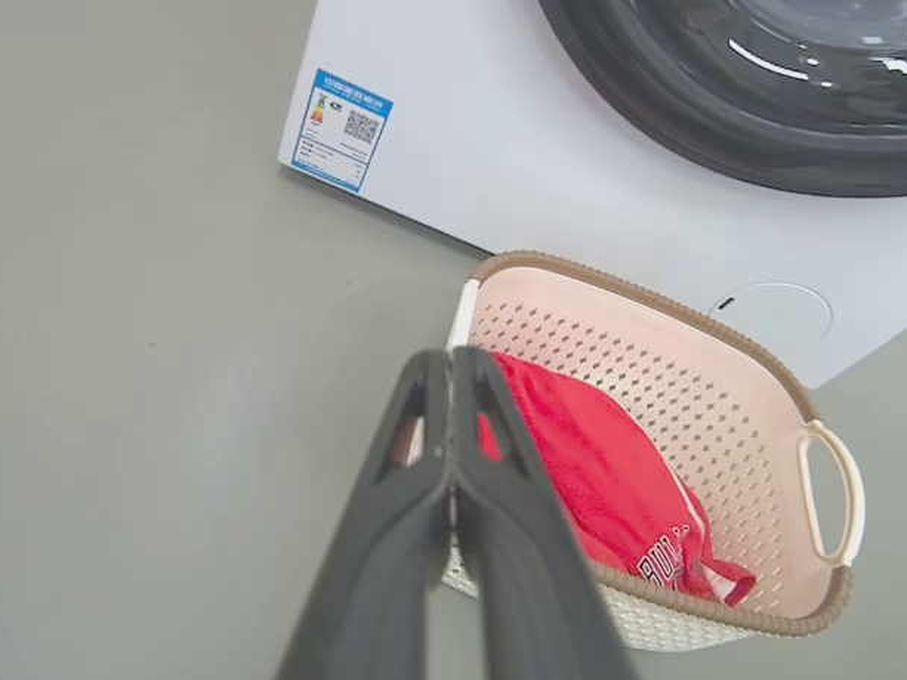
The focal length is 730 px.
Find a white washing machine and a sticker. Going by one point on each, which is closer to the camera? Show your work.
White washing machine: pixel (777, 8), depth ≈ 50.8 cm
Sticker: pixel (342, 123), depth ≈ 65.4 cm
Comparison: 50.8 < 65.4
Answer: white washing machine
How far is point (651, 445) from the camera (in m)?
0.59
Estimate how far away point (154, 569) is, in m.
0.46
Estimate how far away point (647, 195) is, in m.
0.64
